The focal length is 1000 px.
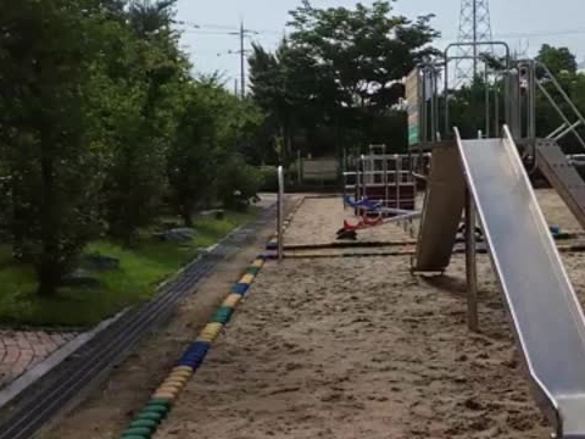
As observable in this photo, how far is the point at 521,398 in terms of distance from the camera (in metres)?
6.69

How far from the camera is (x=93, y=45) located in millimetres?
10462

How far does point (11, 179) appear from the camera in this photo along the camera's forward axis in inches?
415

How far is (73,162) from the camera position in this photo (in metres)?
10.8

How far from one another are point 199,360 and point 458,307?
3959 mm

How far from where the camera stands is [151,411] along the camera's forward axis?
6.39 m

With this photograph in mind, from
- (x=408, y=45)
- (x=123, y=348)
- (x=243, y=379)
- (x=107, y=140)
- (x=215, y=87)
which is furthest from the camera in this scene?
(x=408, y=45)

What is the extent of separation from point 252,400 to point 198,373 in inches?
39.8

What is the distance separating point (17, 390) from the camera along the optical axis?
279 inches

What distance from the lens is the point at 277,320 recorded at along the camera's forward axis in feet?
34.2

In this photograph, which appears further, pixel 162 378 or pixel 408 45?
pixel 408 45

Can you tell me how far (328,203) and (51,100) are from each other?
29088 millimetres

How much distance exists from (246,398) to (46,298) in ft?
14.8

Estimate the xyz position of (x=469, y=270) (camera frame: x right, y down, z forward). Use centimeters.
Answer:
(173, 49, 972)

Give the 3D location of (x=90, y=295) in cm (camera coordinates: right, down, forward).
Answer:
(-228, 86, 1135)

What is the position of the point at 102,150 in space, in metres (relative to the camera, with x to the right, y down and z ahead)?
(-2.42, -0.88, 12.78)

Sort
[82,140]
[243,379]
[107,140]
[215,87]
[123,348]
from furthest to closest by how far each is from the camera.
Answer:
[215,87] → [107,140] → [82,140] → [123,348] → [243,379]

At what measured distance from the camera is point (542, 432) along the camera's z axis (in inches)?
229

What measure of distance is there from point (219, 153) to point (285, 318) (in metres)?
13.3

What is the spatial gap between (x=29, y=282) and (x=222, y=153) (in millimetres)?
12281

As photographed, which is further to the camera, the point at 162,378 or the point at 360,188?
the point at 360,188

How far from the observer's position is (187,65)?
898 inches

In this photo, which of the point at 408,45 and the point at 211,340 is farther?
the point at 408,45
